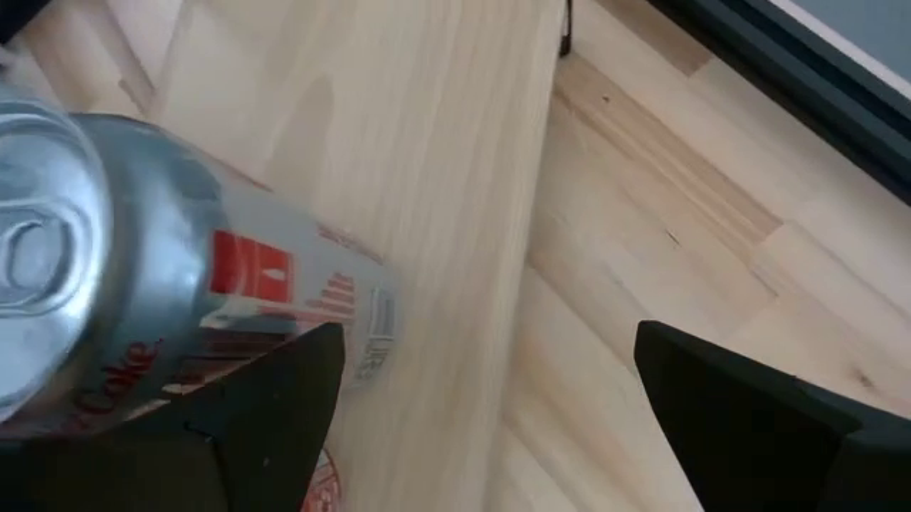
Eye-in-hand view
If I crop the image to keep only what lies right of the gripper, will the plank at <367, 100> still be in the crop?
No
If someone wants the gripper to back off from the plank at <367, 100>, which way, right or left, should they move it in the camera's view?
Right
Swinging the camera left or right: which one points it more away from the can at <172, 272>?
Right
